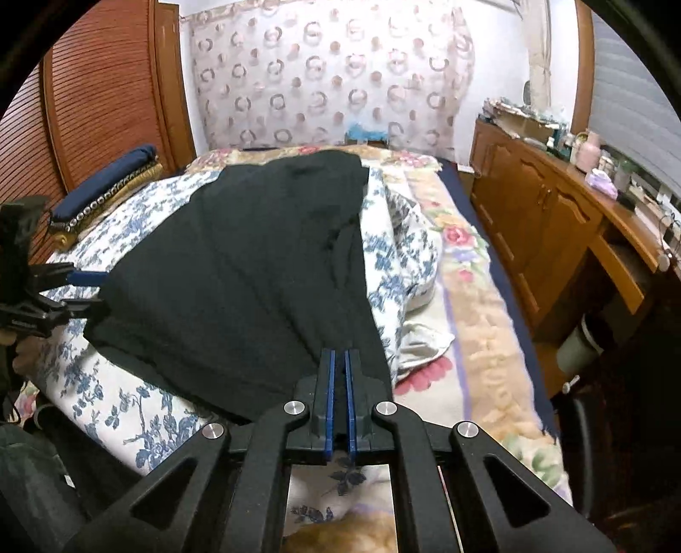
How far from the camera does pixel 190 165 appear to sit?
4.153 feet

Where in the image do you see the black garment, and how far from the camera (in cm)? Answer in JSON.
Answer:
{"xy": [238, 272], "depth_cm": 22.1}

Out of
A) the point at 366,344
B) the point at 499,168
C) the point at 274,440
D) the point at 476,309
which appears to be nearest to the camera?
the point at 274,440

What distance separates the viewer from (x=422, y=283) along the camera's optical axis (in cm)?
59.0

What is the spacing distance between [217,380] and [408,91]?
7.006ft

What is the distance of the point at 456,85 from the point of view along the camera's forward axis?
1367 millimetres

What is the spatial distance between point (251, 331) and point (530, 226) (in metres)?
1.338

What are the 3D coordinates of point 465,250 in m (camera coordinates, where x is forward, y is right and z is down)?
(0.753, 0.394, -0.128)

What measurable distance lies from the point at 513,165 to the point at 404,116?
3.151 feet

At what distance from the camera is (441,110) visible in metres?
1.544

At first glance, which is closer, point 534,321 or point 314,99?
point 534,321

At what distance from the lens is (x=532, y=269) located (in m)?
1.011

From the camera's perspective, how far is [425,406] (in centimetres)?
44.0

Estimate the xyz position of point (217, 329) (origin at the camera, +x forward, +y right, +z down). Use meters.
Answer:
(0.179, -0.089, 0.028)

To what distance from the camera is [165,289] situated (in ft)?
0.657

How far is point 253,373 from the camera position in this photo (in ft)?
0.524

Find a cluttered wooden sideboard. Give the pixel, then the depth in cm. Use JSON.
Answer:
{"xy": [553, 213], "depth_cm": 80.4}

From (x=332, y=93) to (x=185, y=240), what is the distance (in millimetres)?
2004

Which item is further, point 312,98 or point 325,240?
point 312,98
